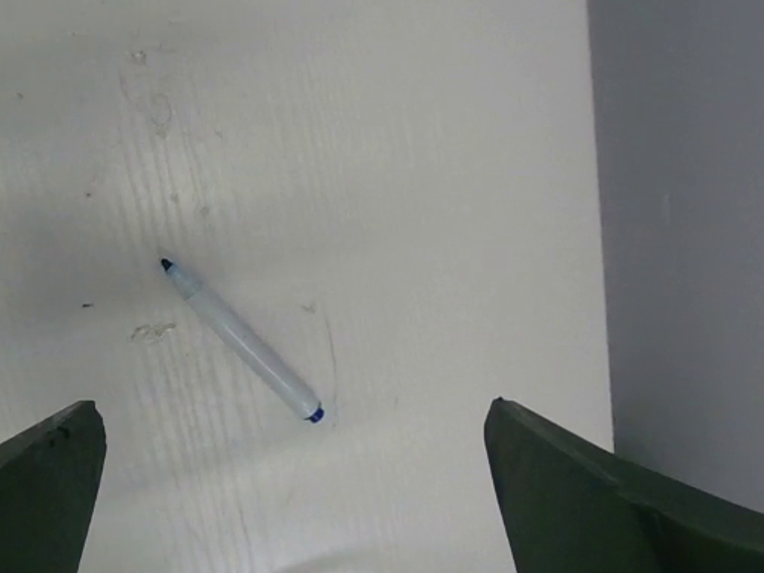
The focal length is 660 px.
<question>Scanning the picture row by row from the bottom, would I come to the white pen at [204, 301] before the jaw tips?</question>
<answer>no</answer>
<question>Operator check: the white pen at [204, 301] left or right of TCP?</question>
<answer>left</answer>
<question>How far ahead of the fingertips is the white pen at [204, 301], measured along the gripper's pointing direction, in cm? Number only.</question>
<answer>8.0</answer>
